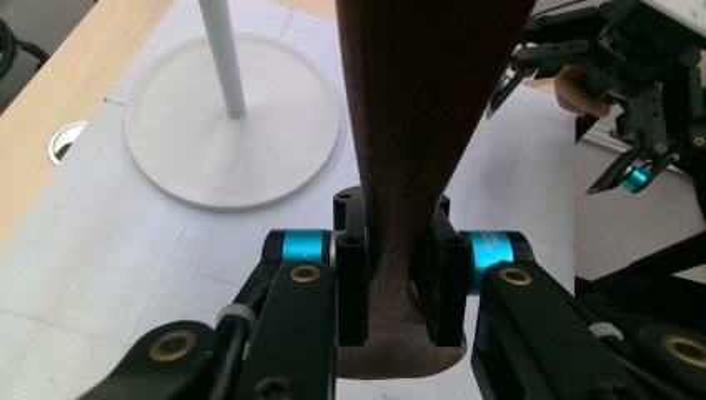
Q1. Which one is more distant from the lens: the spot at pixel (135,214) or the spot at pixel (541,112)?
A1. the spot at pixel (541,112)

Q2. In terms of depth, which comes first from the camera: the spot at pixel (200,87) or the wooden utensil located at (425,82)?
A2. the wooden utensil located at (425,82)

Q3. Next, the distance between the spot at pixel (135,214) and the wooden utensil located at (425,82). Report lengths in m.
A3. 0.338 m

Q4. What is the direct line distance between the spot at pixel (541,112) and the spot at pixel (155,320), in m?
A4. 0.467 m

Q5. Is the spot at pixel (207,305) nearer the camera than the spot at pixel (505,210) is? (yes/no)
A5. yes

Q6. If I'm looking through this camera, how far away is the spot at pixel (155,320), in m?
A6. 0.291 m

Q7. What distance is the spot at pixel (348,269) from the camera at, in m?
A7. 0.081 m

